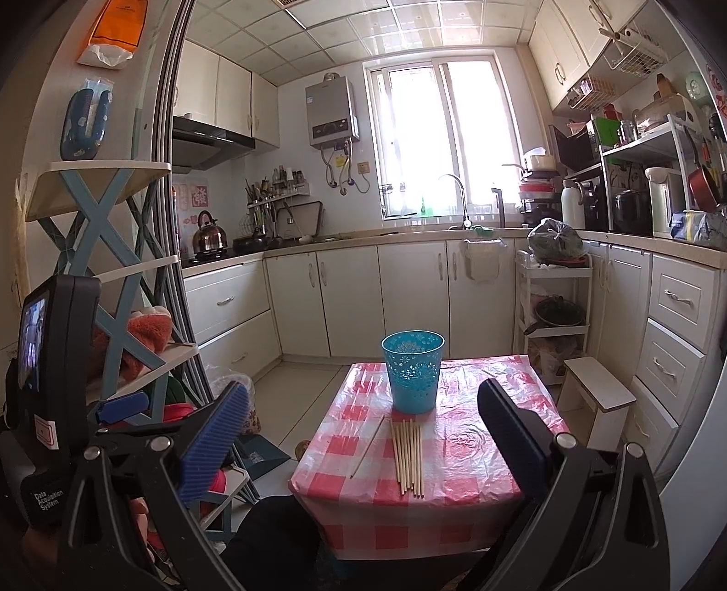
Between the spot at x=435, y=152 and the spot at x=413, y=356, the greater distance from the camera belongs to the spot at x=435, y=152.
When the spot at x=304, y=520 and the spot at x=249, y=367 are compared by camera distance, the farther is the spot at x=249, y=367.
Looking through the camera, the spot at x=321, y=350 is about 1.81 m away.
Measured from the camera, the spot at x=367, y=199 is 2.04 m away.
From the lens, the spot at x=537, y=143 is about 1.56 m away.
The Euclidean distance from the spot at x=435, y=152 to the spot at x=413, y=356 measures 1.85 m.
The spot at x=367, y=199 and the spot at x=249, y=367 are 1.44 m apart.
